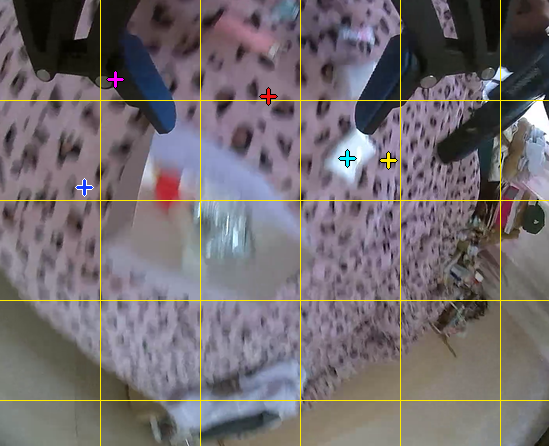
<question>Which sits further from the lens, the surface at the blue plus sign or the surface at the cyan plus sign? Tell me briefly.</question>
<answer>Farther: the surface at the cyan plus sign</answer>
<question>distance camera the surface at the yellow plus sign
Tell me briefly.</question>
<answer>Somewhere near 47.8 cm.</answer>
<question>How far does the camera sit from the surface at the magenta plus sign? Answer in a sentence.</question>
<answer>Its depth is about 6.0 cm.</answer>
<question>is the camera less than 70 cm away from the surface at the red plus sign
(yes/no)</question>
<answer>Yes</answer>
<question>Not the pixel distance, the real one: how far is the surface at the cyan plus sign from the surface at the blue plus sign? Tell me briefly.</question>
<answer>Around 42.3 cm.</answer>
